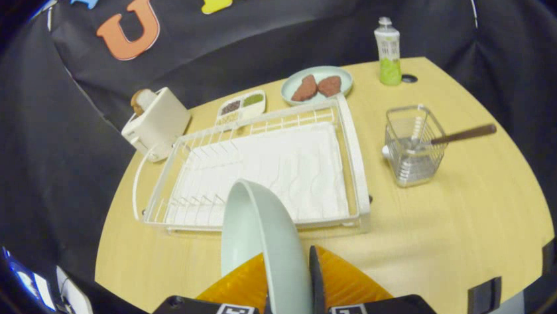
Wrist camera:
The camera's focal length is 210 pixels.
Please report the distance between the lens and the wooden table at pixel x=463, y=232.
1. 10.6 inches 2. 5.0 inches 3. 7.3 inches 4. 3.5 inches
3.
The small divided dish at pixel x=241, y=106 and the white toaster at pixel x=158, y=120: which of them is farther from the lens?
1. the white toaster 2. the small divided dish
2.
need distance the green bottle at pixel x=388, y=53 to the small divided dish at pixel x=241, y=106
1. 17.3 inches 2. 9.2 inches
1.
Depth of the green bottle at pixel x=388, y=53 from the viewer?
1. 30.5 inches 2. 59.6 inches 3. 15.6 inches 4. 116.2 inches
3.
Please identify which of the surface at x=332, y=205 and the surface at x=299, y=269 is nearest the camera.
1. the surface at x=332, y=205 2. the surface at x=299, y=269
2.
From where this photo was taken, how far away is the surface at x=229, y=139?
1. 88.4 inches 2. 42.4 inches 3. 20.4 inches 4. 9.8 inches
3.
